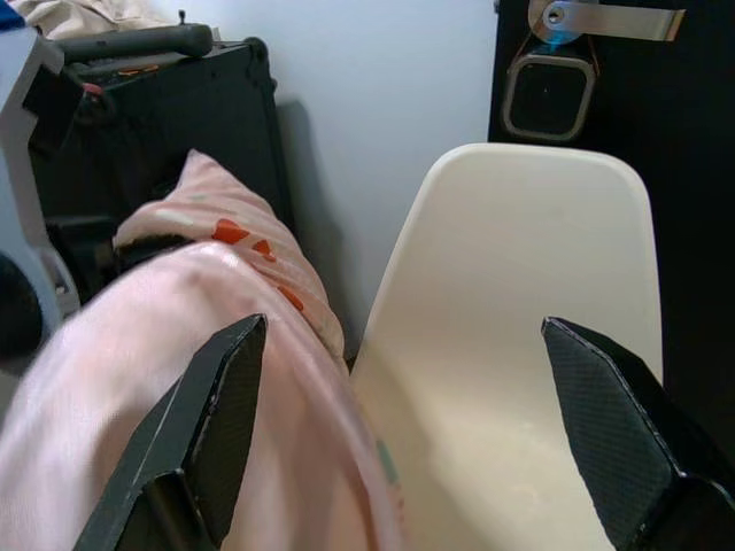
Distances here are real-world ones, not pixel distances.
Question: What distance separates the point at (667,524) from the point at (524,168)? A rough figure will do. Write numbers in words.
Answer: four hundred thirty-one millimetres

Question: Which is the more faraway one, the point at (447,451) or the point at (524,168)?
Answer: the point at (447,451)

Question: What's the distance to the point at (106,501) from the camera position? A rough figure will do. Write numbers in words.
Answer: sixty-four millimetres

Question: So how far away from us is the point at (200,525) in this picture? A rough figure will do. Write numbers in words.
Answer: seventy-two millimetres

